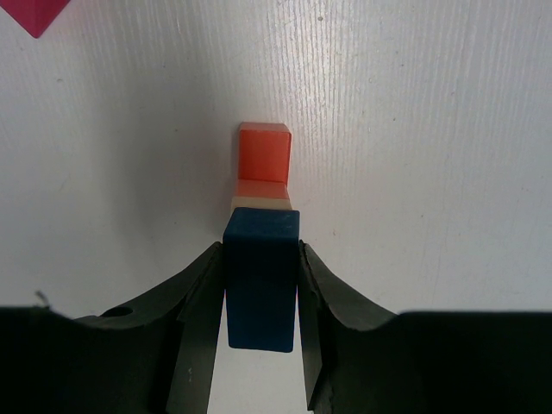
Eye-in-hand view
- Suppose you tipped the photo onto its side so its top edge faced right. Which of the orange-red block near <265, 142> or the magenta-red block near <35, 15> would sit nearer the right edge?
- The magenta-red block
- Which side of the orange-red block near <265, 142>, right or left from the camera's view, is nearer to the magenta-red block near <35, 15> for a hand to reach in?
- Left
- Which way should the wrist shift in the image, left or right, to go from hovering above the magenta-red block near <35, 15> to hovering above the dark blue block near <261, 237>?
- Right
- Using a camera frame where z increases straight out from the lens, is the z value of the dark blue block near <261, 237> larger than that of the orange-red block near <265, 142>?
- No
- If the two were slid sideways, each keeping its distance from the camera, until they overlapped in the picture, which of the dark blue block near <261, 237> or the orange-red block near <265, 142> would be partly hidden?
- The orange-red block
